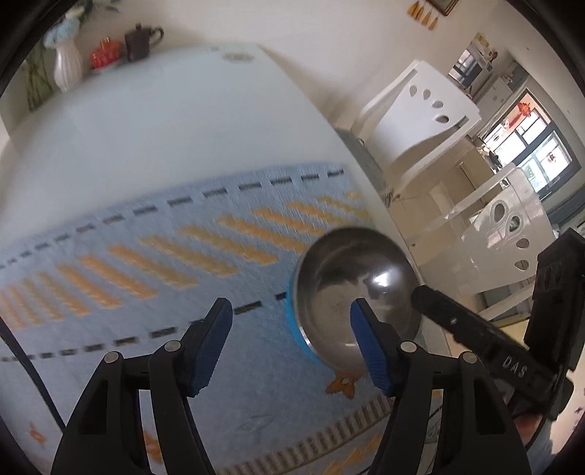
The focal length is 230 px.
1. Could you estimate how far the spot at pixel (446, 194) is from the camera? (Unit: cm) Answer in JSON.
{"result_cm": 210.9}
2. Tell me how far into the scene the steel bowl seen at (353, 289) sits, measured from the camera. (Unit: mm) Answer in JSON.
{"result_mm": 178}
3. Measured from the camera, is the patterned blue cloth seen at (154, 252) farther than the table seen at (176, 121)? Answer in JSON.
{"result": false}
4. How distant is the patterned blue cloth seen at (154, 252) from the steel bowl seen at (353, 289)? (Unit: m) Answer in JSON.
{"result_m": 0.180}
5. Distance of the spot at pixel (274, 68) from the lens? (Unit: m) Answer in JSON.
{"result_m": 0.409}
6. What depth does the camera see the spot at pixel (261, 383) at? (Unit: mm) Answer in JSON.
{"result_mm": 159}
